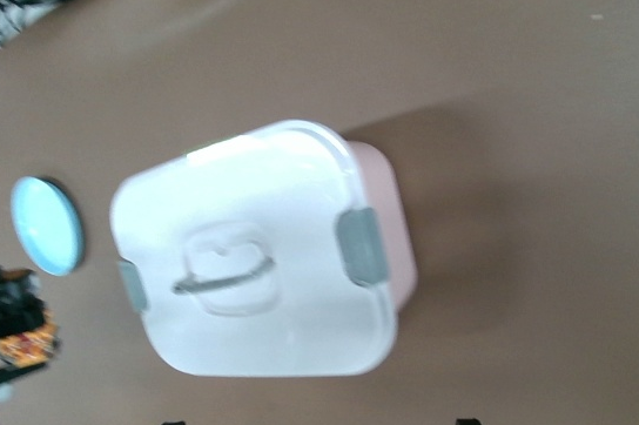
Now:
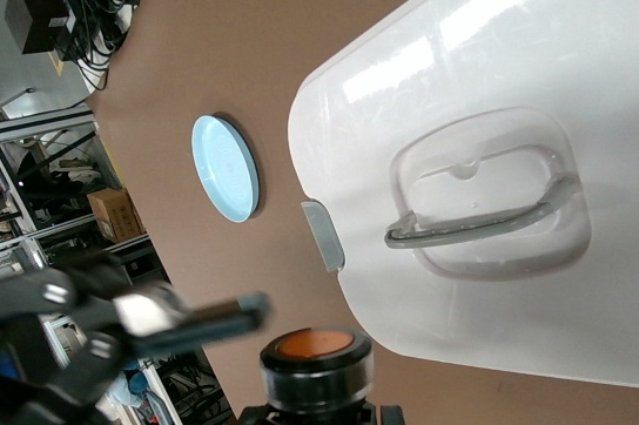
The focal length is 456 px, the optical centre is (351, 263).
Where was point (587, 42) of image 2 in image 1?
[272, 197]
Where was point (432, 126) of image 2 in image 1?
[205, 224]
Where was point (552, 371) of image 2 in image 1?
[271, 371]
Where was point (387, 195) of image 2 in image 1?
[178, 262]
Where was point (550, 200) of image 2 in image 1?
[258, 270]
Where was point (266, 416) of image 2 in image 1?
on the gripper
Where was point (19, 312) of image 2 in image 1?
out of view
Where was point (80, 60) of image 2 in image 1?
out of view
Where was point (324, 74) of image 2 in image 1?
[141, 182]
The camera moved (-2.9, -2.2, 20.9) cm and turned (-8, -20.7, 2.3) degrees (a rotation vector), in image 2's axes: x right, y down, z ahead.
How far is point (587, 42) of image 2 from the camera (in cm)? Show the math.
Same point in image 1: (272, 197)
Lens distortion: small
With the camera's turn undone = (272, 197) rotated by (8, 20.7, -2.3) degrees = (435, 129)
Disparity in x = 435 - 587 = -152 px
Pixels from centre = 435 - 351 = 84 px
Depth = (focal length * move right - pixels from centre * move ahead) / disparity = (456 * (-2.9) - 84 * 20.9) / (-152) = (-1322.4 - 1755.6) / (-152) = -3078 / (-152) = 20.2 cm
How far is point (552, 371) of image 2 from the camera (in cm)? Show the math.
Same point in image 1: (271, 371)
Lens distortion: small
With the camera's turn undone = (271, 371) rotated by (8, 20.7, -2.3) degrees = (441, 305)
Disparity in x = 441 - 552 = -111 px
Pixels from centre = 441 - 351 = 90 px
Depth = (focal length * move right - pixels from centre * move ahead) / disparity = (456 * (-2.9) - 90 * 20.9) / (-111) = (-1322.4 - 1881) / (-111) = -3203.4 / (-111) = 28.9 cm
